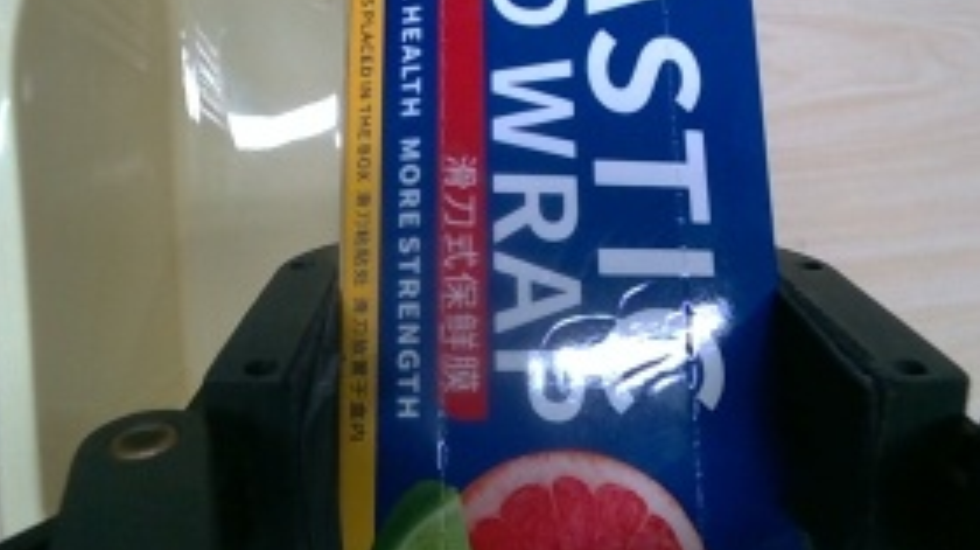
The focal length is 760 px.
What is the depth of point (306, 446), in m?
0.073
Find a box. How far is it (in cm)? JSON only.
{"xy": [572, 541], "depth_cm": 8.0}
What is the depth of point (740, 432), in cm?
8.6
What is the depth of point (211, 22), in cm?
33.6
